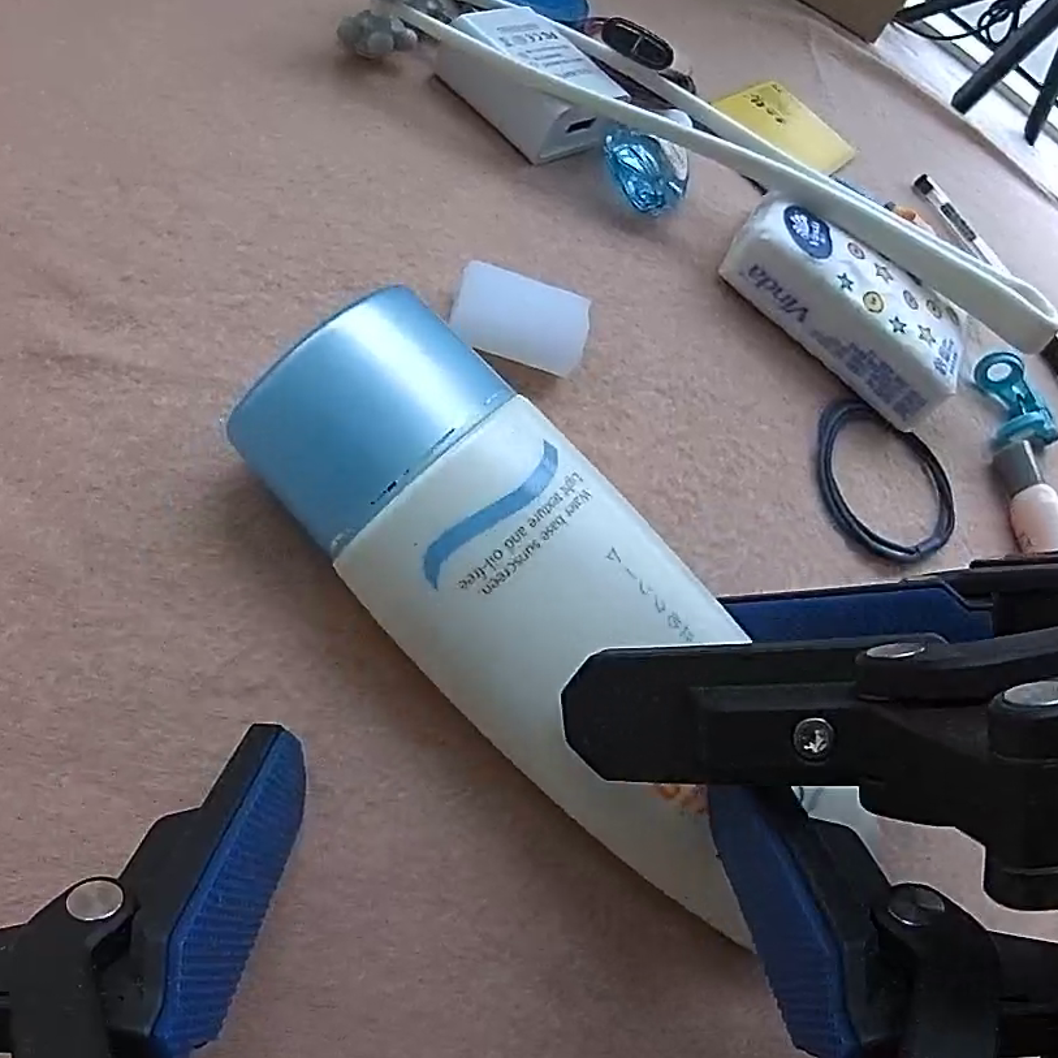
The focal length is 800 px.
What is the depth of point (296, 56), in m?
0.19
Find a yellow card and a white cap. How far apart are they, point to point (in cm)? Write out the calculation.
Yellow card: at (765, 108), depth ~ 28.2 cm
White cap: at (505, 314), depth ~ 16.5 cm
Gap across the image ~ 16.4 cm
Depth gap = 28.2 - 16.5 = 11.7 cm
Straight-line distance = sqrt(gap across the image**2 + depth gap**2) = sqrt(16.4**2 + 11.7**2) = 20.1 cm
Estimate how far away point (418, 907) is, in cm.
12.0
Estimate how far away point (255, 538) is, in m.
0.14
